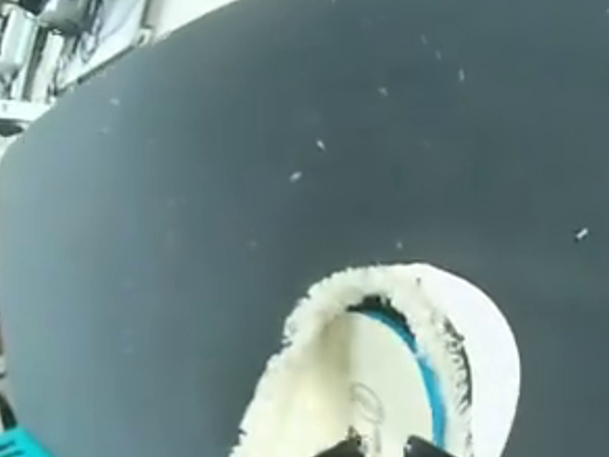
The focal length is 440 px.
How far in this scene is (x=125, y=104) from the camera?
11.18 inches

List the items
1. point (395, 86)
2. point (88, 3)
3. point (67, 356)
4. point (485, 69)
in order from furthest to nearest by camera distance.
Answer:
point (88, 3), point (67, 356), point (395, 86), point (485, 69)

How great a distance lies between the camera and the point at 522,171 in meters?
0.14

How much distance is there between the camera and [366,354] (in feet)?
0.39

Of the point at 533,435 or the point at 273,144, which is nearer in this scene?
the point at 533,435

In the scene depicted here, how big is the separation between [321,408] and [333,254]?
7.1cm

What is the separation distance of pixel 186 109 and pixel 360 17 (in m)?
0.11

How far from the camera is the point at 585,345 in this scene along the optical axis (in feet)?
0.40

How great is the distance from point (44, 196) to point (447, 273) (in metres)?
0.38

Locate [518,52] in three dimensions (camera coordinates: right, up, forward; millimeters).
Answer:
(75, 67, 139)

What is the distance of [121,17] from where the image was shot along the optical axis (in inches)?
62.78

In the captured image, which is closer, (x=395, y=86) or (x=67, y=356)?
(x=395, y=86)

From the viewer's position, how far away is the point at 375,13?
0.570ft

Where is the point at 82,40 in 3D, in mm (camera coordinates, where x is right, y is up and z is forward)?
(-1108, 932, 1808)

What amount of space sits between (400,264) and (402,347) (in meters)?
0.06

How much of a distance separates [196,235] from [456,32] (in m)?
0.16

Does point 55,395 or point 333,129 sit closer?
point 333,129

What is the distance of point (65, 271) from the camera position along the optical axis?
0.34 m

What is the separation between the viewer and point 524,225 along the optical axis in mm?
136

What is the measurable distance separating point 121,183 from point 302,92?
6.01 inches

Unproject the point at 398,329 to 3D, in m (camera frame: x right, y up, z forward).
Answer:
(0.025, -0.027, 0.113)

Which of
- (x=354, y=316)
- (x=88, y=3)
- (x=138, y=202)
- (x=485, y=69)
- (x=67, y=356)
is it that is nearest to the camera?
(x=354, y=316)

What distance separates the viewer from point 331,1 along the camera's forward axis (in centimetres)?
18.8
